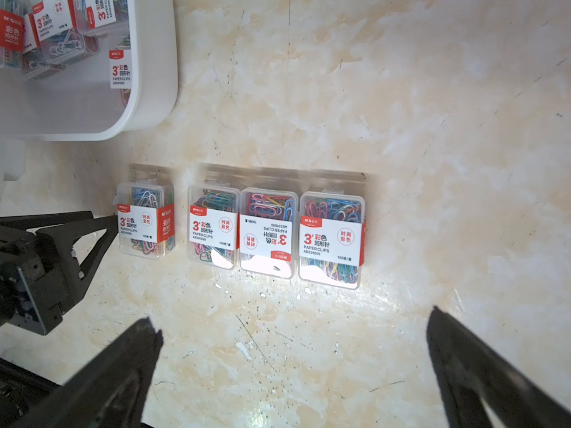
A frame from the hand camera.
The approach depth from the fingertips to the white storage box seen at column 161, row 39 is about 19.6 centimetres.
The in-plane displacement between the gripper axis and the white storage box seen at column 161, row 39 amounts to 11.3 centimetres left and 7.6 centimetres up.
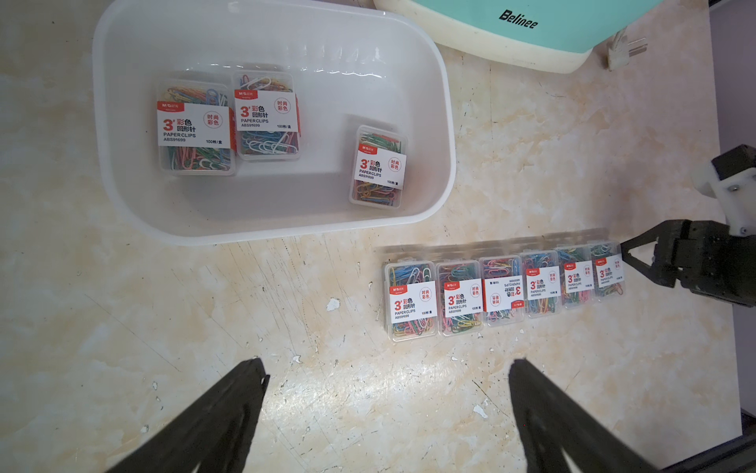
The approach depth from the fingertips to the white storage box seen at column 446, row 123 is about 18.0 centimetres.
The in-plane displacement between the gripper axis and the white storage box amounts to 5.7 centimetres right and 6.0 centimetres up.
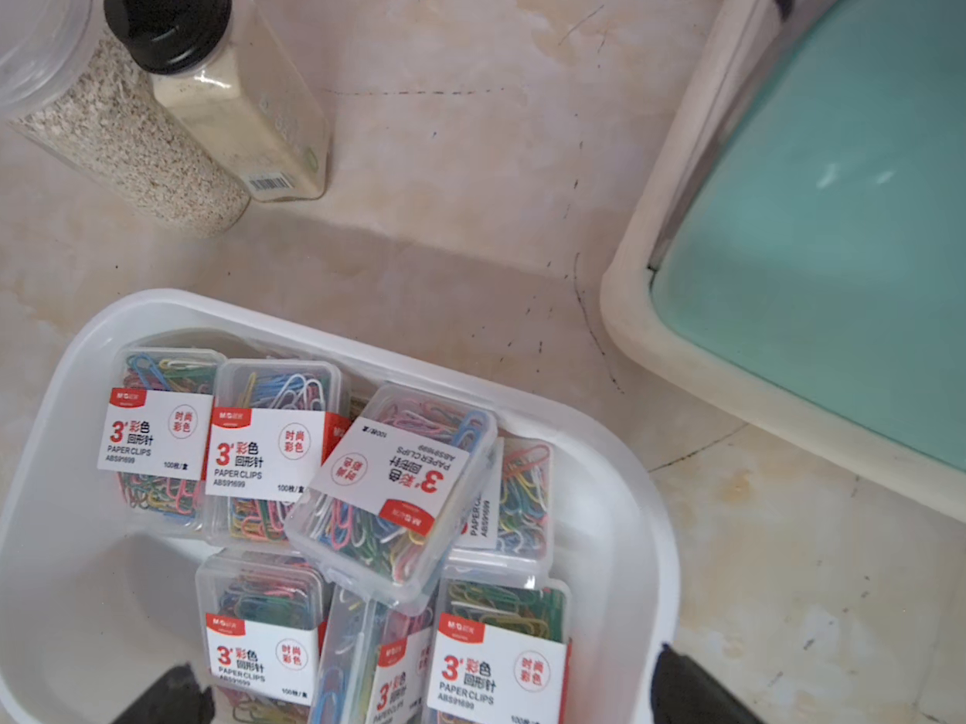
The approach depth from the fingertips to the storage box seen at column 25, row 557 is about 10.0 centimetres.
